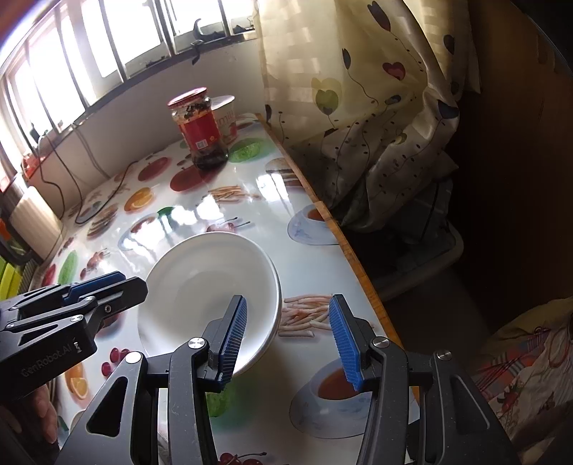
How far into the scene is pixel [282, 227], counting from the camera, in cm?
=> About 23.5 centimetres
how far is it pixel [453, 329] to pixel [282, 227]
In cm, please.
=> About 87.2 centimetres
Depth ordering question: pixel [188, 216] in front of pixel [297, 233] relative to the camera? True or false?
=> False
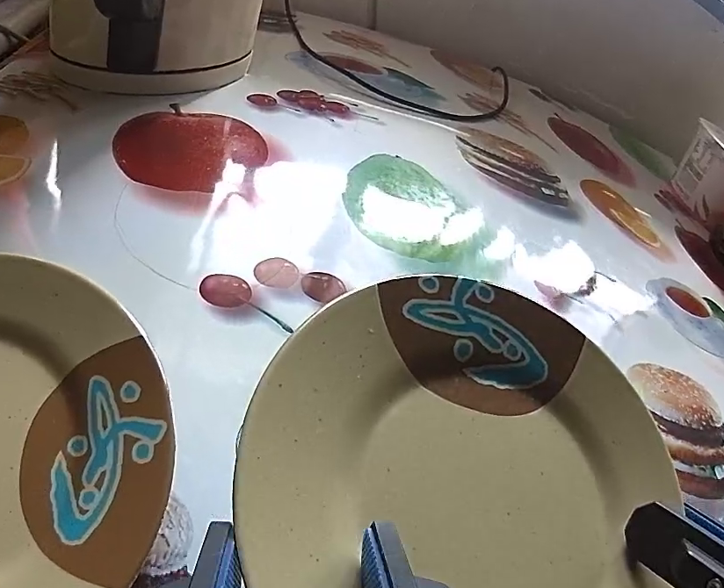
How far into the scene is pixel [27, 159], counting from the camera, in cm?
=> About 23.2 centimetres
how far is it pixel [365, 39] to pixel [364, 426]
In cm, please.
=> About 44.5 centimetres
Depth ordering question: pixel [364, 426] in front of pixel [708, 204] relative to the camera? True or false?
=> True
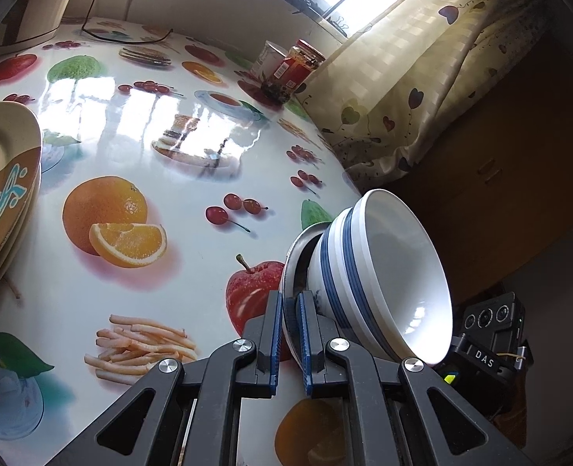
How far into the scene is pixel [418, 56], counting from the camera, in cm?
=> About 42.9 centimetres
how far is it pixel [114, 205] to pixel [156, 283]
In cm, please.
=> About 6.4 centimetres
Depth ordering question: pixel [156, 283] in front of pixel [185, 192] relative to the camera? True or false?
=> True
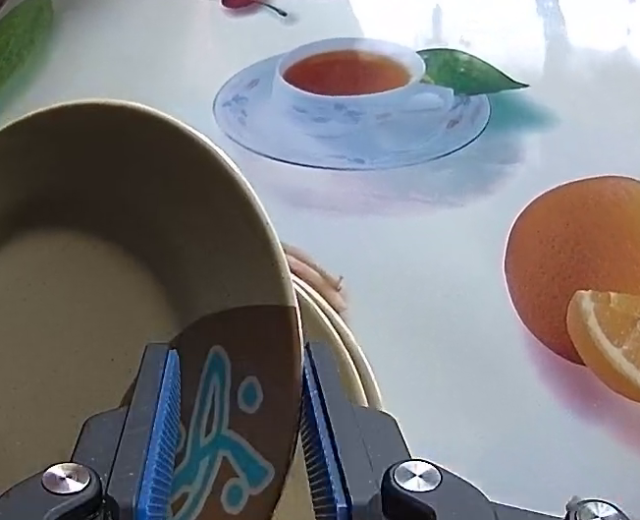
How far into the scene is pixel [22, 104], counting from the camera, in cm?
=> About 27.9 centimetres
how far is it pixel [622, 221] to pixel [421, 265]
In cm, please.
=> About 6.8 centimetres
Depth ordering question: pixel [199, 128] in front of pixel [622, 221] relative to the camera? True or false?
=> False
